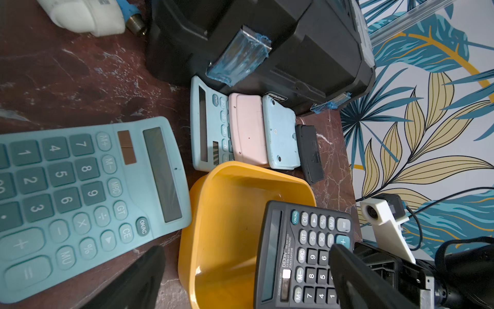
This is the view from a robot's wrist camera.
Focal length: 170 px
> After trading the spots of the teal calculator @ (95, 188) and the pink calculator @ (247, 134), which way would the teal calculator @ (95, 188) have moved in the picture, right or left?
right
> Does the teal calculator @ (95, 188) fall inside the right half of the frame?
no
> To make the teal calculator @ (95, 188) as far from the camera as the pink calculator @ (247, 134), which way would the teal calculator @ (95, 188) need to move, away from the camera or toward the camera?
away from the camera
